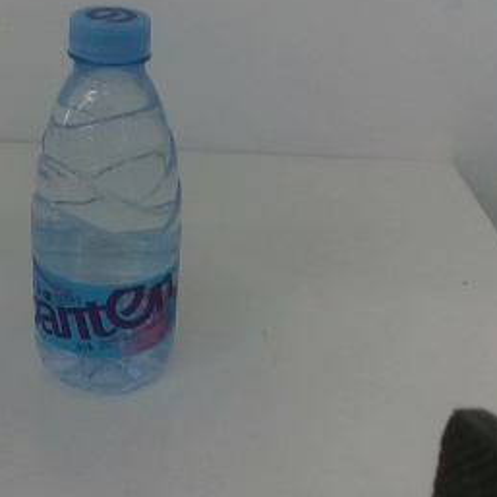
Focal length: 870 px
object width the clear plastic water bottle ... 6.1 cm.
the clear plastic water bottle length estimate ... 16.5 cm.
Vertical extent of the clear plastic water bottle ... 16.5 cm.
